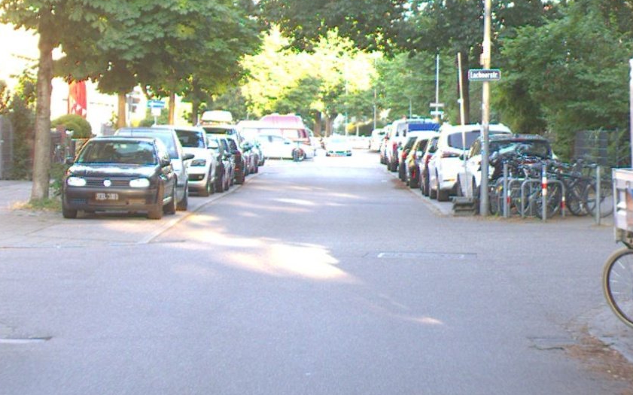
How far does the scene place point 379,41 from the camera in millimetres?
72615

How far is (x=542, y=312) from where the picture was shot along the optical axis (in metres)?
22.9

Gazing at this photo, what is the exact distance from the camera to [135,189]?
44356 mm

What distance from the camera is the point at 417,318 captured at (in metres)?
21.6

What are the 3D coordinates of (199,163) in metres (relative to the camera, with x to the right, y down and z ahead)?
(-2.27, -0.65, 49.83)

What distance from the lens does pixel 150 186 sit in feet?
146

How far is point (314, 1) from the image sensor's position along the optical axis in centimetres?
7418

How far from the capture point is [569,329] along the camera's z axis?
20999mm

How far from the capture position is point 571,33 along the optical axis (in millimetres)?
63848

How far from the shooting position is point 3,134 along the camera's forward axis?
6670 cm
